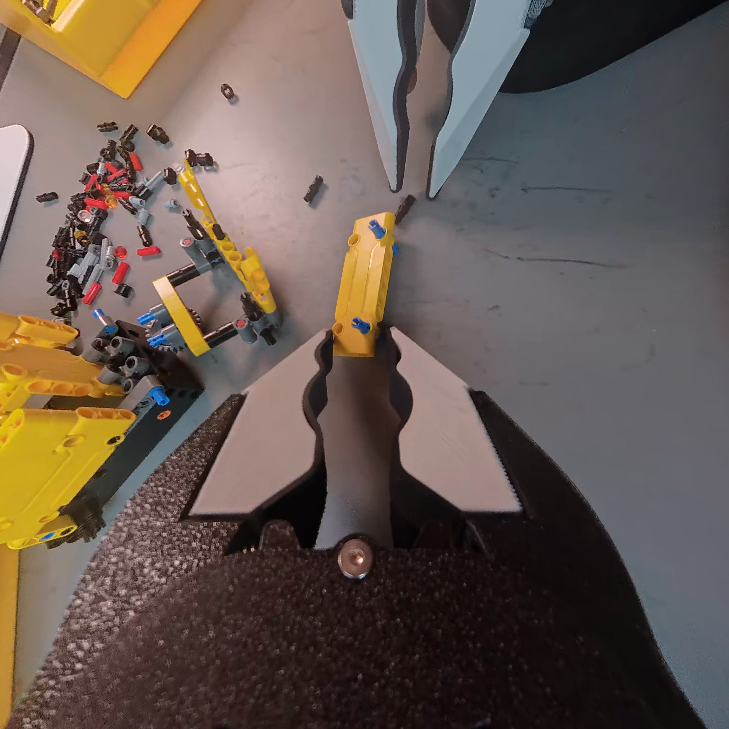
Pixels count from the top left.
The 3D distance between the black pin at [405, 207] and the larger yellow build at [55, 434] comes to 183 mm.
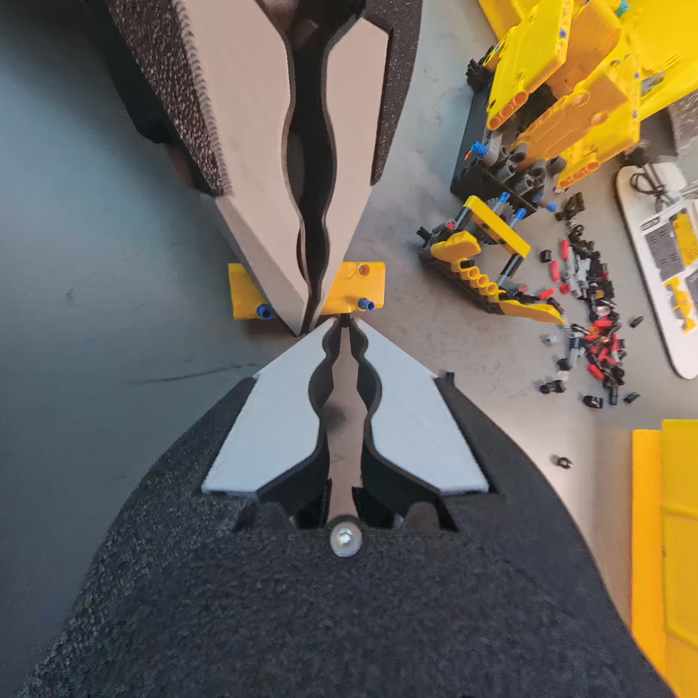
The 3D distance between the yellow brick panel at [351, 289] and the grey table at [434, 340] comes to 68 mm.
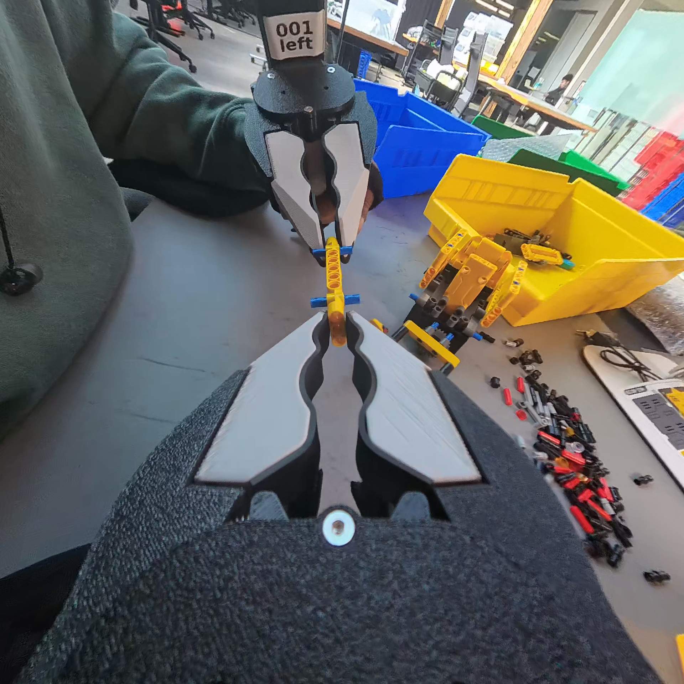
The 3D distance between the blue pin at [353, 298] and the partly built yellow model at [470, 285] comes to 141 mm.
